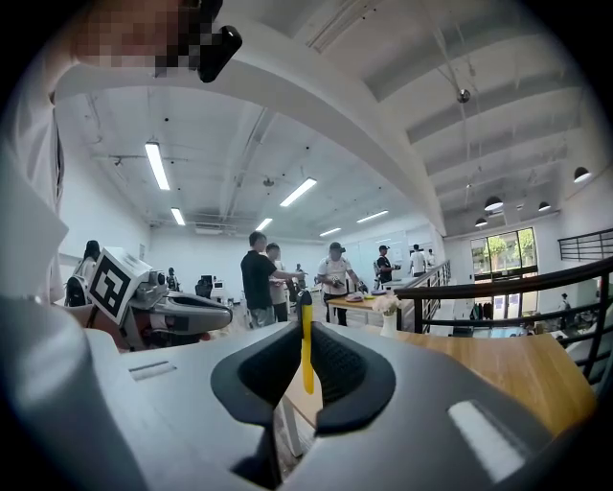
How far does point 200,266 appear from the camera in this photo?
453.7cm

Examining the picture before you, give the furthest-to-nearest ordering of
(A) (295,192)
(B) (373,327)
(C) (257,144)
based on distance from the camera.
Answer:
(A) (295,192) → (C) (257,144) → (B) (373,327)

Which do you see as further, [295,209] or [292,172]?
[295,209]

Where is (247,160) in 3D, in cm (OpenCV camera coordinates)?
(-118.2, -177.3, 253.5)

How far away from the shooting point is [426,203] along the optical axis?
7.075 feet

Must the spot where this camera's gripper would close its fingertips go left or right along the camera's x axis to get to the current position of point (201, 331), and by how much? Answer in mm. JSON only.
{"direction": "left", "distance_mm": 132}

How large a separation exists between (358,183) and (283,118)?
2990 mm

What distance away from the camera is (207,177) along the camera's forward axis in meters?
2.837

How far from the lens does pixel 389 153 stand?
3.556 feet

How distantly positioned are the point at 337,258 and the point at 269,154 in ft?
8.330

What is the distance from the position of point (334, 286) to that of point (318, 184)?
306.5cm

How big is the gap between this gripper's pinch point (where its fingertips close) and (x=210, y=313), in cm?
13.4

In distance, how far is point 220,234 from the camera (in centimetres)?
508.9

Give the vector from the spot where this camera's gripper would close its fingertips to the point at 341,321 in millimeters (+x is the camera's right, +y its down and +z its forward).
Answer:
(638, 1258, 2282)

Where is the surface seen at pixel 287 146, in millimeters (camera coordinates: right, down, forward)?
(-372, -2068, 2552)

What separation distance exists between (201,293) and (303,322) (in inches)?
167.40

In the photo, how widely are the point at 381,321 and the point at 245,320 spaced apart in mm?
3417

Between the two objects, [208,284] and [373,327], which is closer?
[373,327]

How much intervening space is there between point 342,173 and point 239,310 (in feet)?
17.441

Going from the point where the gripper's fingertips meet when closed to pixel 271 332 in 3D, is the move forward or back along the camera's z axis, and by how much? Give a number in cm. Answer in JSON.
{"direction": "back", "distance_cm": 2.5}

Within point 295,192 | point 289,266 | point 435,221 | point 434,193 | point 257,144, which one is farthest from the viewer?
point 289,266

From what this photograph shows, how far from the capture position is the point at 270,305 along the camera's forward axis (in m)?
1.634

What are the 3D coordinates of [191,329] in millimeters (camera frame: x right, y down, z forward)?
(-145, 102, 139)

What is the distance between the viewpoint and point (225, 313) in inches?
6.96

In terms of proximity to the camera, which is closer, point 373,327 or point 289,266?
point 373,327

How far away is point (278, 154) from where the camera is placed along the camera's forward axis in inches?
108.12

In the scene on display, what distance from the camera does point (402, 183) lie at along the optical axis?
1.545 m
